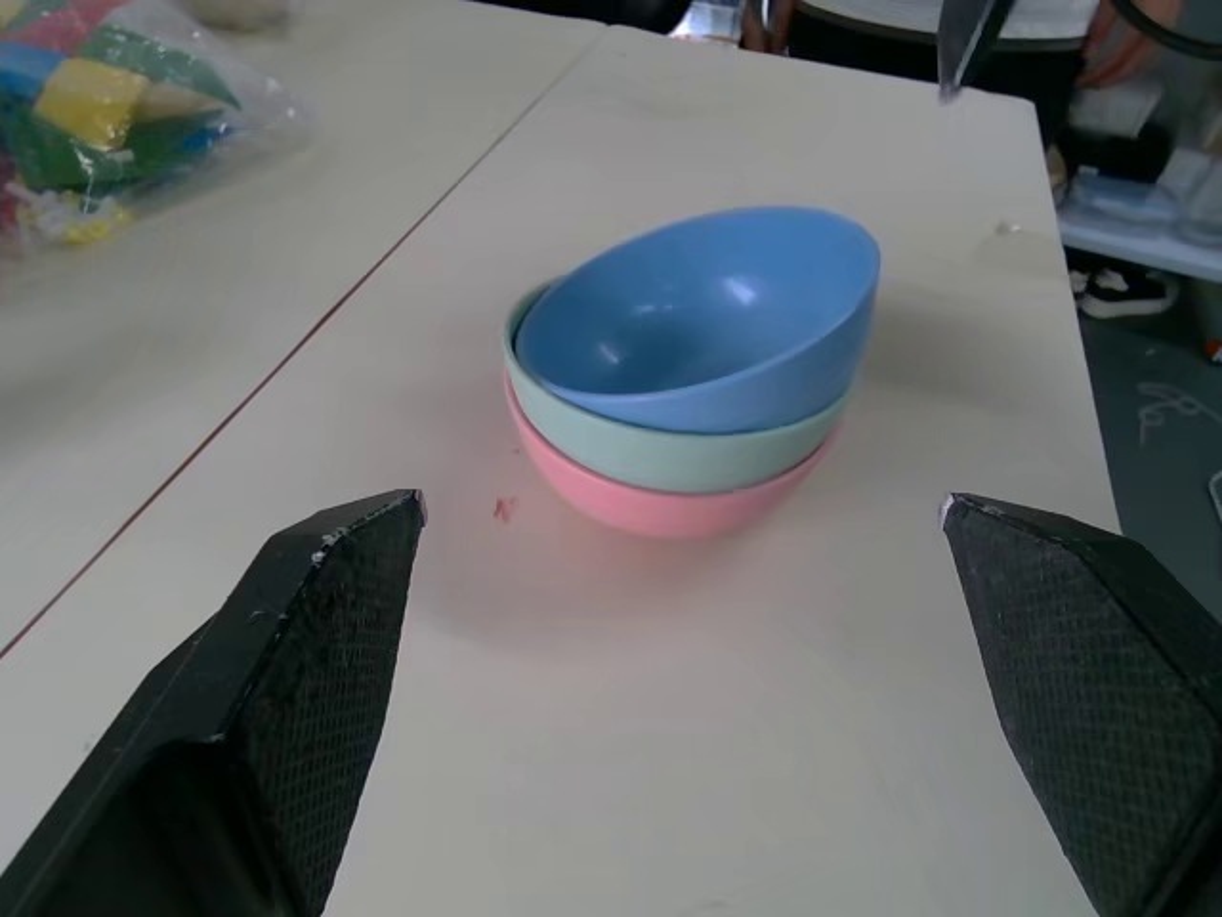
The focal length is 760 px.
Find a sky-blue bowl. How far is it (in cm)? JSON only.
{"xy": [722, 323], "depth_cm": 32.2}
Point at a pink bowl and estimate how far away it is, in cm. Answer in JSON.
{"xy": [655, 514], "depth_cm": 25.3}
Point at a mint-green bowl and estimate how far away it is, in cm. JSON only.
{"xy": [659, 459], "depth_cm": 23.4}
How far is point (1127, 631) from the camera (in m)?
0.07
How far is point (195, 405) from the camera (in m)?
0.32
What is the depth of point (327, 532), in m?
0.08
